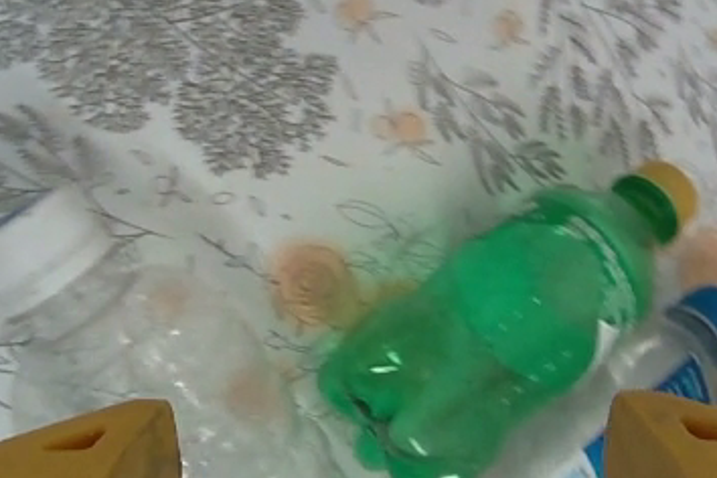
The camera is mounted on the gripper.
Input: Relative to the gripper in the camera image, which side does the blue bottle cap at (711, 304) occupy, left or right?
Output: right
Input: Facing the lens head-on, would the blue bottle cap at (711, 304) be off to your right or left?
Output: left
